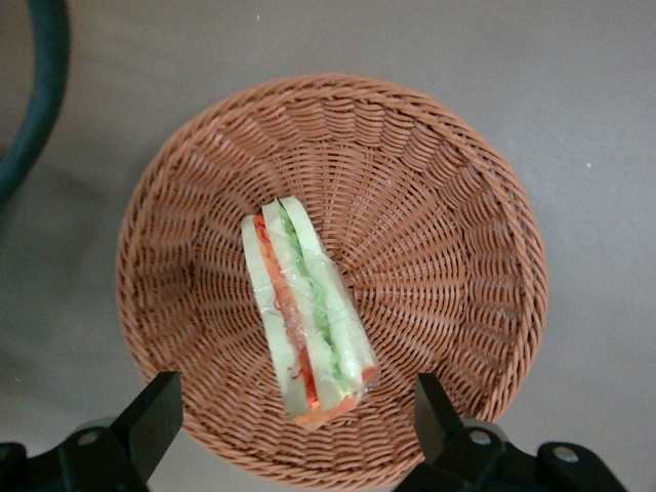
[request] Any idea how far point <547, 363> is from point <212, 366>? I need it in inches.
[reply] 10.8
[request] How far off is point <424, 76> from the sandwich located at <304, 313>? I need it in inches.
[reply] 7.7
